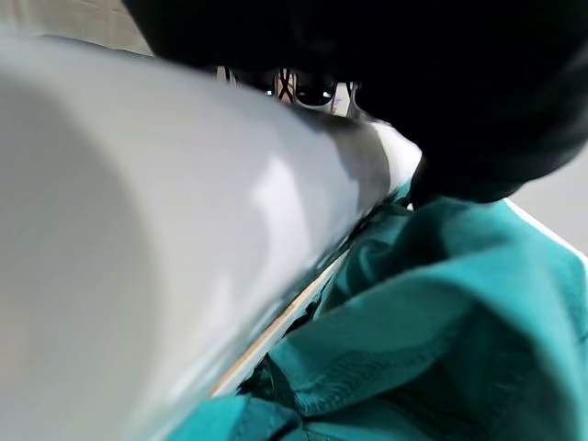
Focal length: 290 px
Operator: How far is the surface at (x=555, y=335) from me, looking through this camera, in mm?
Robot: ~67 mm.
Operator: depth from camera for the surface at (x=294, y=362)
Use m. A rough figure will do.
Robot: ~0.08 m.
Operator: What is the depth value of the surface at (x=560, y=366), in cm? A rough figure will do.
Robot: ~6 cm.
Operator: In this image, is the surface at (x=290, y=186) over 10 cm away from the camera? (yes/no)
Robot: No.
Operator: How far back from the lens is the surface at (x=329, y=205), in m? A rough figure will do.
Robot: ~0.08 m.
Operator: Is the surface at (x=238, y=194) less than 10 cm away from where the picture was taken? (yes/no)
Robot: Yes.
